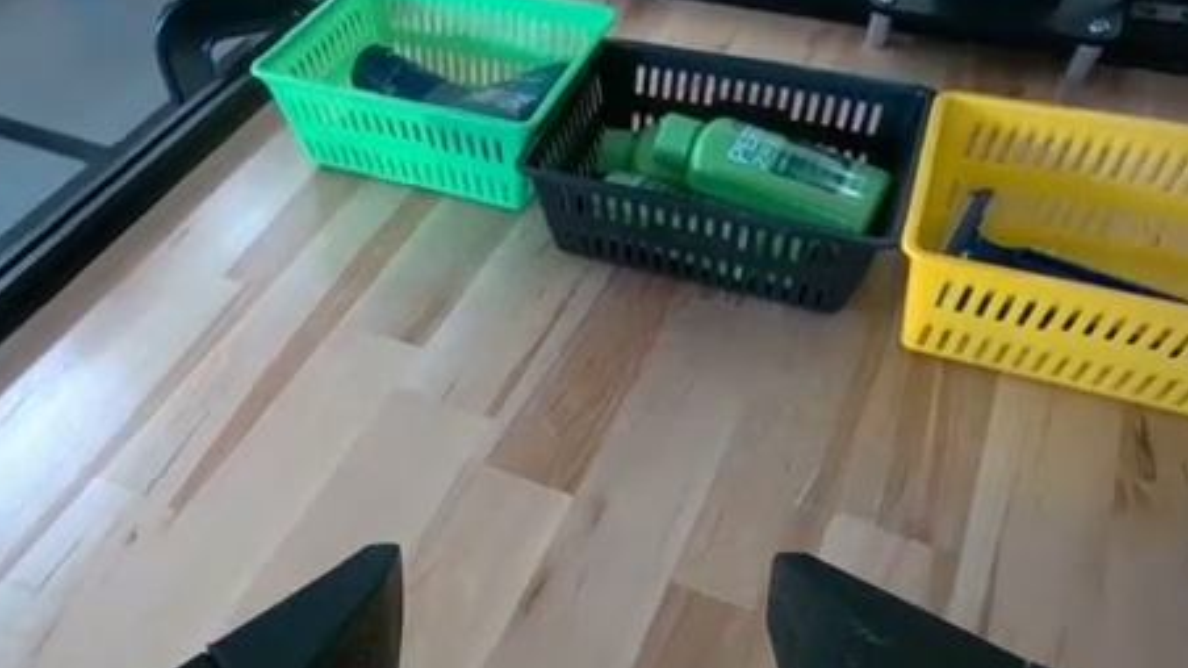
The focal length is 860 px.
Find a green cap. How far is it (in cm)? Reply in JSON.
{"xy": [676, 130], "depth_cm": 37.5}
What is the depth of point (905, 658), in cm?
7.6
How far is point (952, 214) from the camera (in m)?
0.382
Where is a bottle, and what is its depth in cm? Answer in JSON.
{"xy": [776, 174], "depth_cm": 35.5}
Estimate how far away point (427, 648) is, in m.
0.284
